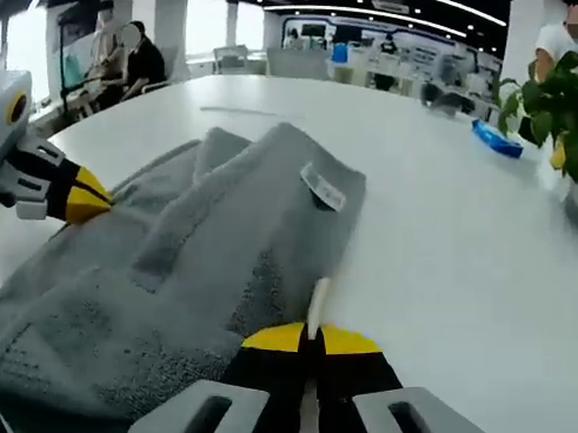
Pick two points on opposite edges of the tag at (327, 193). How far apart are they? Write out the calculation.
Physical size ≈ 4.5 cm
Edge pixels: (302, 168), (342, 208)
Size in pixels = √((342 − 302)² + (208 − 168)²) = 57 px
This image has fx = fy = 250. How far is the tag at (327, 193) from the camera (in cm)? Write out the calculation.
Distance from the camera = focal length × physical size / size in pixels = 250 × 4.5 / 57 = 19.7 cm
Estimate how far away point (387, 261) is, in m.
0.17
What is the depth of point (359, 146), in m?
0.35
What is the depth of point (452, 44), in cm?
431.7
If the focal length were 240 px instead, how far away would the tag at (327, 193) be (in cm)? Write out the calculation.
Distance from the camera = focal length × physical size / size in pixels = 240 × 4.5 / 57 = 18.9 cm
